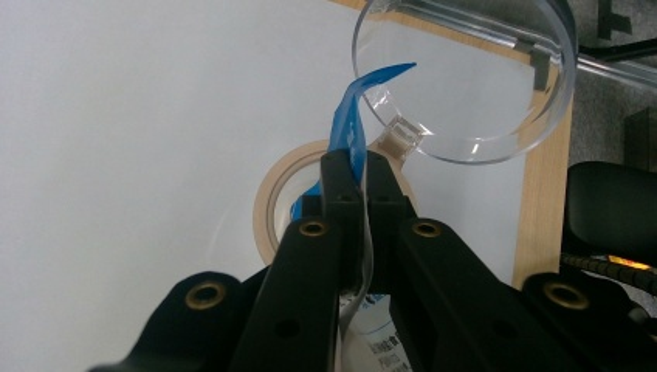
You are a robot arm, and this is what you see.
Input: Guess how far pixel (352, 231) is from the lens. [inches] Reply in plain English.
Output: Pixel (352, 231) sits 3.5 in from the camera.
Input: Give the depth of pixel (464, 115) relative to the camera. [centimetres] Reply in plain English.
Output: The range from the camera to pixel (464, 115) is 29.2 cm.
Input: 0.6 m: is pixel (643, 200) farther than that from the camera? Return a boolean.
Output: false
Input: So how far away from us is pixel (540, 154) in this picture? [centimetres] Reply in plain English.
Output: Pixel (540, 154) lies at roughly 30.4 cm from the camera.
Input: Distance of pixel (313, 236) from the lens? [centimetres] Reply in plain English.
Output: The depth of pixel (313, 236) is 7.7 cm.
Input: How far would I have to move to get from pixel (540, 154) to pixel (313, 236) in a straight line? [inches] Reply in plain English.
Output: A string stretched from pixel (540, 154) to pixel (313, 236) would measure 11.9 in.
